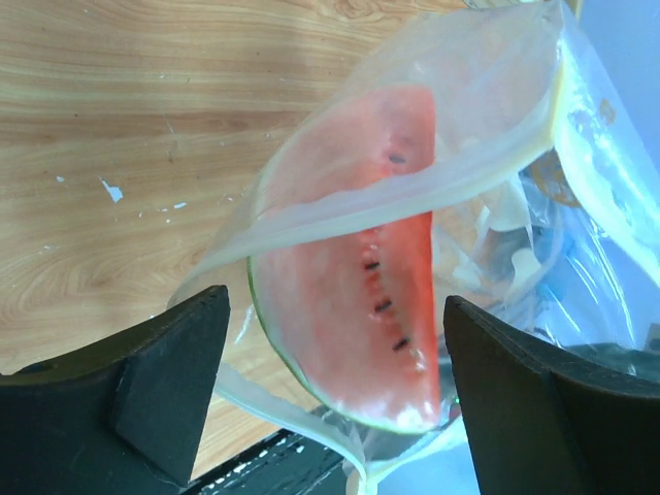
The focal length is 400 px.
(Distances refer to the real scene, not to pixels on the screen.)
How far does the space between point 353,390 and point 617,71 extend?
2.219ft

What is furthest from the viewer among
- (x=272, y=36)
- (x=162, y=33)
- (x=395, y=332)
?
(x=272, y=36)

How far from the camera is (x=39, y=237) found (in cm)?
22.6

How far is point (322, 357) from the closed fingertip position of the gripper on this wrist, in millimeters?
25

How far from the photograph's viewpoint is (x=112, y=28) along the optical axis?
9.27 inches

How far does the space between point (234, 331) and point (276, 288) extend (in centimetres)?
17.8

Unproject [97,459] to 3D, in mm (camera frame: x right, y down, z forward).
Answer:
(-43, 37, 71)

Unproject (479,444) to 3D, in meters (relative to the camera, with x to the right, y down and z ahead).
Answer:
(0.040, 0.054, 0.111)

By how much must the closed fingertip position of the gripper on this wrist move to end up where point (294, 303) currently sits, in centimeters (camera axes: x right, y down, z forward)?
(-1.6, 0.2, 0.8)

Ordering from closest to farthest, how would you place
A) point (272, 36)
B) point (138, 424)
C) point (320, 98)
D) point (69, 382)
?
point (69, 382)
point (138, 424)
point (272, 36)
point (320, 98)

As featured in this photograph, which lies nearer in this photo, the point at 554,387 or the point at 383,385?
the point at 554,387

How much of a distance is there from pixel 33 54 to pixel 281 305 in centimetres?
19.8

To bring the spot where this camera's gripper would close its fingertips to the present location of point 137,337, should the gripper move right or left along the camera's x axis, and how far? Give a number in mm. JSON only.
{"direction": "left", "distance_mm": 47}

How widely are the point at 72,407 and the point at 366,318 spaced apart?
110 mm

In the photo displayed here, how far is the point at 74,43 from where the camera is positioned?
0.224 meters

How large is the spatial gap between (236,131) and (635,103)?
0.601 meters

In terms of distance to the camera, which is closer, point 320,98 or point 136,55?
point 136,55

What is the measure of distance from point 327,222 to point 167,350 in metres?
0.076

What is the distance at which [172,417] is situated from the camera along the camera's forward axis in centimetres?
10.3

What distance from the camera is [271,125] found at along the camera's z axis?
0.315 metres

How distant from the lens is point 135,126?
251 mm

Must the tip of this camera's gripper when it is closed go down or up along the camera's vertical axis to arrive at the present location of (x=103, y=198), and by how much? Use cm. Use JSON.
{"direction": "up", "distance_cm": 5.1}

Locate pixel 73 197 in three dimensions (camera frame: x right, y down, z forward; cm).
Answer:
(-15.4, -3.2, 23.4)

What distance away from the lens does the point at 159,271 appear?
273mm

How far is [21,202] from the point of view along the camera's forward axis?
218 mm

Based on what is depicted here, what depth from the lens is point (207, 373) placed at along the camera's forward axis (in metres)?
0.129

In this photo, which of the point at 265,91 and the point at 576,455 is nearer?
the point at 576,455
